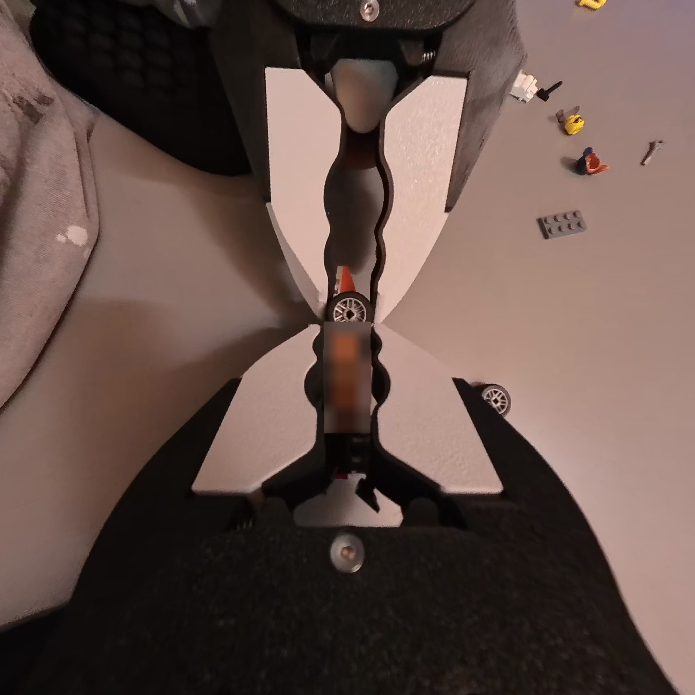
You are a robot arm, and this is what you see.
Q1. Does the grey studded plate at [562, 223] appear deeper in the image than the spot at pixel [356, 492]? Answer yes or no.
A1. Yes.

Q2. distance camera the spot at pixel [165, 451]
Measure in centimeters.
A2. 7.1

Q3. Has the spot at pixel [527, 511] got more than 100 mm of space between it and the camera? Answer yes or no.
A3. No.

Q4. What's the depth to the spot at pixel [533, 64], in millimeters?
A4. 237

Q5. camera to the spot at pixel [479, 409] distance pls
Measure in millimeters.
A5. 83

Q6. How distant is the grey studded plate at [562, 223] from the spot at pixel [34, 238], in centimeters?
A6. 31.9

